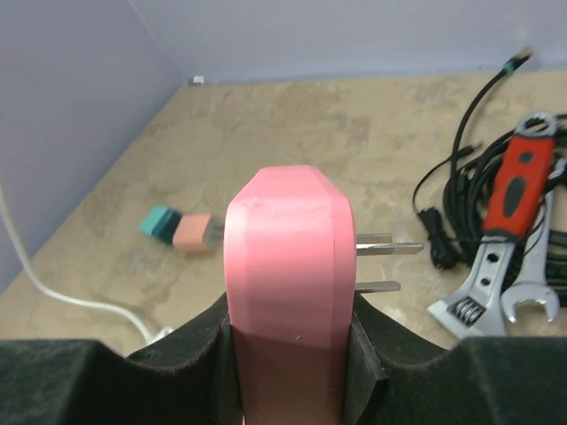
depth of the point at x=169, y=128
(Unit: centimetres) 67 cm
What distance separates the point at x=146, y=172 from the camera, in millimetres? 614 mm
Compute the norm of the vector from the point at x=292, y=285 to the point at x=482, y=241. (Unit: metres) 0.26 m
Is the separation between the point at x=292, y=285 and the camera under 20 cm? yep
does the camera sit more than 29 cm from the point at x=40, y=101 yep
